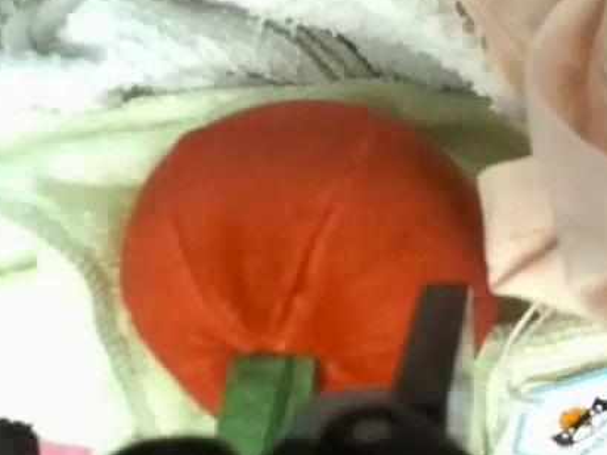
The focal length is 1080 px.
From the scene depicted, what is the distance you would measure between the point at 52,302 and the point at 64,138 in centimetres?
3.9

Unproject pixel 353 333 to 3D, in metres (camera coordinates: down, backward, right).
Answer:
(0.020, -0.215, 0.010)

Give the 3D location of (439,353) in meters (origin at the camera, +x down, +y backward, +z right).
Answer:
(0.016, -0.134, 0.017)

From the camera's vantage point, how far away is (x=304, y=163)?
0.22 meters

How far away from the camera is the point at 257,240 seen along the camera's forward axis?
0.718 feet

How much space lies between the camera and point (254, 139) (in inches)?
8.84

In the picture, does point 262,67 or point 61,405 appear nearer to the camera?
point 262,67

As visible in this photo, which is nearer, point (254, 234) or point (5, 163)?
point (254, 234)

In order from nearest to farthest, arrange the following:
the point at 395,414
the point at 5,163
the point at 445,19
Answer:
the point at 395,414, the point at 445,19, the point at 5,163

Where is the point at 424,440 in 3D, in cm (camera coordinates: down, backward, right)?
(2.2, -11.5, 1.3)

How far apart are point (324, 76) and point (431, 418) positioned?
0.401 ft

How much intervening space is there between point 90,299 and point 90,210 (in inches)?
0.82

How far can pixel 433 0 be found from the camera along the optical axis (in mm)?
213

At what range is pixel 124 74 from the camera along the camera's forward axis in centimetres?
24.0

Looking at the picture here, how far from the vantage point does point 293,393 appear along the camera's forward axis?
0.22m

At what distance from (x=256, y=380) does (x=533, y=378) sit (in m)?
0.07

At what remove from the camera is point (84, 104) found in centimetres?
25.0

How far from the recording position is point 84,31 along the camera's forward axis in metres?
0.24

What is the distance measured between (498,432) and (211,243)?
0.08 m

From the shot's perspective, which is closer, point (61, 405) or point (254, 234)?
point (254, 234)

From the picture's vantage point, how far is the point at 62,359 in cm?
28.1

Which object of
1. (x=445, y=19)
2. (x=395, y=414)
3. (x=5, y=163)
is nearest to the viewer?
(x=395, y=414)
